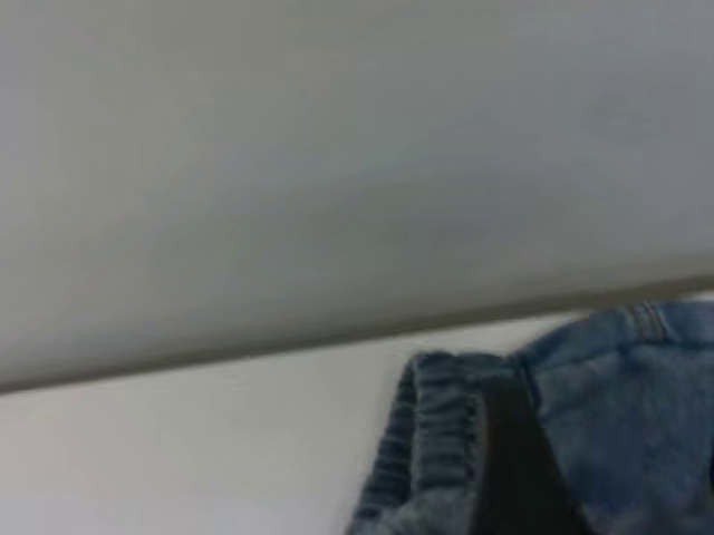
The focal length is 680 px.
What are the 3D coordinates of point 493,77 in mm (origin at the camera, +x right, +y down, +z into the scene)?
(66, -101, 351)

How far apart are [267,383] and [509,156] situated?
0.625 feet

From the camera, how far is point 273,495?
0.351 meters

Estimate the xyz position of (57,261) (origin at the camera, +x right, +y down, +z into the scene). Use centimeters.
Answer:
(-19.0, -0.8, 42.8)

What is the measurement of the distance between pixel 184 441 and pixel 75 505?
0.060 metres

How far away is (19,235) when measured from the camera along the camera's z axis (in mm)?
414

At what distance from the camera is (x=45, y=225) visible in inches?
16.09

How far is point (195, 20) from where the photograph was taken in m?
0.318

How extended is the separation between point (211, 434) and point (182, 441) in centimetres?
1.6

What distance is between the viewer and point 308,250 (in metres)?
0.424

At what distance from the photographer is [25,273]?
17.09 inches

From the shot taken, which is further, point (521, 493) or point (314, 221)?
point (314, 221)

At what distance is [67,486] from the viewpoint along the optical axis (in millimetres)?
356

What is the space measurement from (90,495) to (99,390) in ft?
0.204

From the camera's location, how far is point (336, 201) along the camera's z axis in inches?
15.77

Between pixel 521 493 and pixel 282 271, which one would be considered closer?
pixel 521 493

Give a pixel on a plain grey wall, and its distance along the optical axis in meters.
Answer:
(336,156), 0.381 meters
